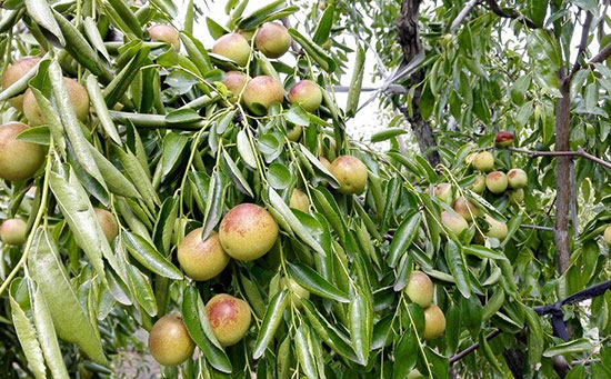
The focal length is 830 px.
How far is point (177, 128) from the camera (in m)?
0.572
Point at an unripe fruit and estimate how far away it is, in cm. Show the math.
Position in the image: (74, 100)
Edge pixels: (23, 111), (88, 96)
Apparent size = √((88 - 23)² + (111 - 96)²) = 67 px
Physical size ≈ 4.0 cm
Depth = focal length × physical size / apparent size = 830 × 4.0 / 67 = 49.6 cm
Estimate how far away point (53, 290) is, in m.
0.448
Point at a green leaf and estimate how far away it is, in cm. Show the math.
Position in the image: (62, 298)
Edge pixels: (36, 232), (100, 363)
Apparent size = √((100 - 36)² + (363 - 232)²) = 146 px
Physical size ≈ 7.9 cm
Depth = focal length × physical size / apparent size = 830 × 7.9 / 146 = 44.9 cm
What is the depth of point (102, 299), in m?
0.523
